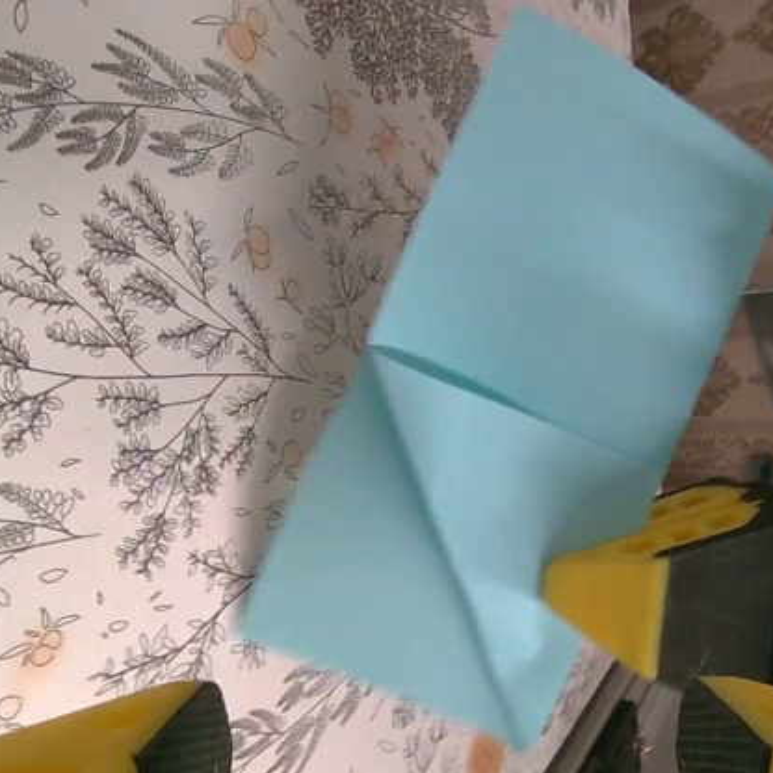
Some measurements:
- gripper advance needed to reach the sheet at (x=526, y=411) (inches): 4.7
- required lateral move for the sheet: right
